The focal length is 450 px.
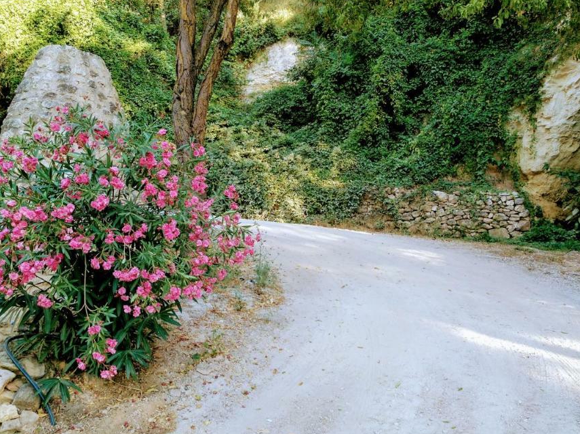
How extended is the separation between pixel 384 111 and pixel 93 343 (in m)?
13.9

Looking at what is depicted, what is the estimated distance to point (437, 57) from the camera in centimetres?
1456

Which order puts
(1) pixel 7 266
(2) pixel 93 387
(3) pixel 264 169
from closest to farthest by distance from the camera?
(1) pixel 7 266
(2) pixel 93 387
(3) pixel 264 169

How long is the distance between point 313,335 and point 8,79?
12.3 metres

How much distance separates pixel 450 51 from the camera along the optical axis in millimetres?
14391

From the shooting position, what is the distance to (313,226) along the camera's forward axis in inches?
460

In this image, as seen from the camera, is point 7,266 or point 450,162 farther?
point 450,162

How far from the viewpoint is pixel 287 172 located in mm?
14236

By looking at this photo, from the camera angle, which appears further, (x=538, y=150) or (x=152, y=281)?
(x=538, y=150)

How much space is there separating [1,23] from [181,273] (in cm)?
1249

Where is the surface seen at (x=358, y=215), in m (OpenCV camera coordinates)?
(2.02, -0.03, 13.28)

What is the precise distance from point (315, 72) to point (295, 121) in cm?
216

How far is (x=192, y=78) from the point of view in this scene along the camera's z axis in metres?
6.43

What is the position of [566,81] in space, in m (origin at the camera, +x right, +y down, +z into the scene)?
(6.82, -3.36, 11.33)

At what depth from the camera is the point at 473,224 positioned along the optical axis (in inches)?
467

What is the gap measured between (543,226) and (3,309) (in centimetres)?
1168

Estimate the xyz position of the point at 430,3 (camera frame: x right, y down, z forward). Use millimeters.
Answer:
(4394, -6716, 14267)

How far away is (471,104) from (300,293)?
31.3 feet

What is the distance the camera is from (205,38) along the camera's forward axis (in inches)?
265

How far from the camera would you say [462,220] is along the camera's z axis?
12.0 metres

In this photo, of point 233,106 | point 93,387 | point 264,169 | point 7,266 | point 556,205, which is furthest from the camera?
point 233,106

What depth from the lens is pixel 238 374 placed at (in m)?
4.11

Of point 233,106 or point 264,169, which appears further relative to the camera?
point 233,106
